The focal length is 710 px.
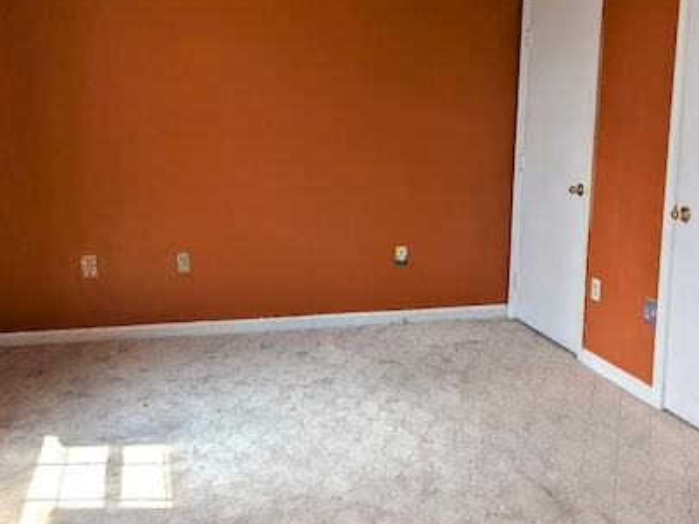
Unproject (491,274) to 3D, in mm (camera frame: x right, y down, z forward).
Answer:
(922, 80, 4667)

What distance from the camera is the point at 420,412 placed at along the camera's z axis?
10.6 ft

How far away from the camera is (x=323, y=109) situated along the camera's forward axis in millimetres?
4146

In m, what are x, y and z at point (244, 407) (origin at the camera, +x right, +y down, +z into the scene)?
(-0.47, 0.65, 3.25)

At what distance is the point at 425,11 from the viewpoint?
421 centimetres

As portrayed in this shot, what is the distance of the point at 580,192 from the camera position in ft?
12.5

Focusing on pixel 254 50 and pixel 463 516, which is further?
pixel 254 50

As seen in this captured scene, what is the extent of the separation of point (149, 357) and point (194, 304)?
0.47 metres

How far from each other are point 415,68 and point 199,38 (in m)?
1.29

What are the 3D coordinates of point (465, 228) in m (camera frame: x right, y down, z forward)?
(0.74, -0.22, 4.56)

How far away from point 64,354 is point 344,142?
77.1 inches

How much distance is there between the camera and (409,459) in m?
2.83

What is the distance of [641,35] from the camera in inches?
129

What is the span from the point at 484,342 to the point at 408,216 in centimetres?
89

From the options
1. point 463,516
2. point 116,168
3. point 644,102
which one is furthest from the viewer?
point 116,168

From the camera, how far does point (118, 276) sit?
402 cm

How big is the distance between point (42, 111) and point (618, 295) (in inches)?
124

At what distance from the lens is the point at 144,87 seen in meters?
3.85

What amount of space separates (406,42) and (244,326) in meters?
1.96

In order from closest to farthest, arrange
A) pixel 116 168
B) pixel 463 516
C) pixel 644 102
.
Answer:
pixel 463 516 < pixel 644 102 < pixel 116 168

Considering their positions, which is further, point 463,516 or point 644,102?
point 644,102

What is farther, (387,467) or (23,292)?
(23,292)

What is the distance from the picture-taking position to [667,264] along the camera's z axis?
3212mm
